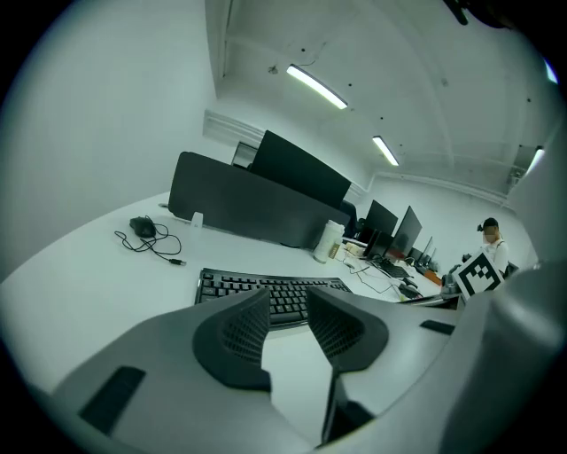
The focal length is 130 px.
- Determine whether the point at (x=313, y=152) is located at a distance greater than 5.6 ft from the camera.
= Yes.
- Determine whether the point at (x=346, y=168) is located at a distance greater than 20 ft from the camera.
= No.
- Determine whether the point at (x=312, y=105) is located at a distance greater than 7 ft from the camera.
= Yes.
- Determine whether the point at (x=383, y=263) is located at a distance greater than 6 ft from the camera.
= No.
